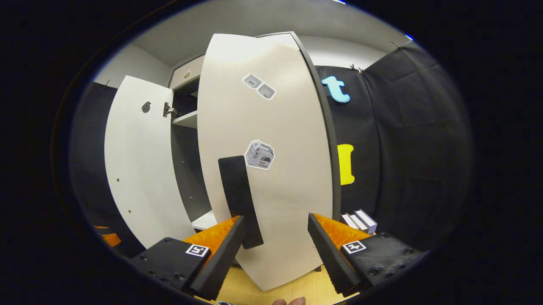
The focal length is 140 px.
nearer to lens (the surface at (339, 127) / the surface at (271, 172)): surface at (271, 172)
nearer to lens (the surface at (179, 167) / the surface at (298, 69)): surface at (298, 69)
nearer to lens (the surface at (265, 77) / the surface at (184, 199)): surface at (265, 77)
depth to the surface at (376, 203) (inches): 30.8
the surface at (184, 199) → the surface at (265, 77) length (inches): 20.0
d(the surface at (271, 172), the surface at (179, 167)) (inches): 14.2
direct distance the surface at (339, 127)–the surface at (298, 69) (inches): 27.0
